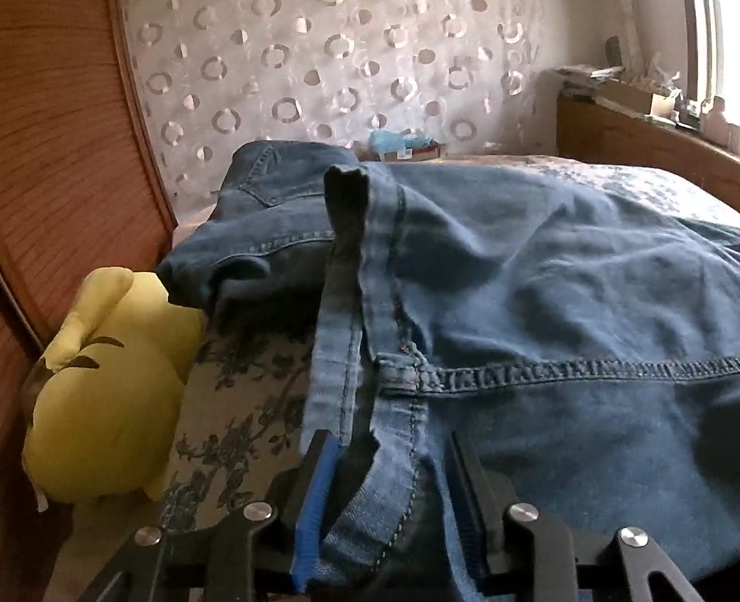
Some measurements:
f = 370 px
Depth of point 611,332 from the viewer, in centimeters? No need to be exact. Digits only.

15

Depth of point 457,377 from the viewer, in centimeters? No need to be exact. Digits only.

14

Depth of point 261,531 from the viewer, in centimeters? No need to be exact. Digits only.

7

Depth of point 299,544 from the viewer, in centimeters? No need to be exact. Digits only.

7

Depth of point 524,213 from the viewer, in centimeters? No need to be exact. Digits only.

19

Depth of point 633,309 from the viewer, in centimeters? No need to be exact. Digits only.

16

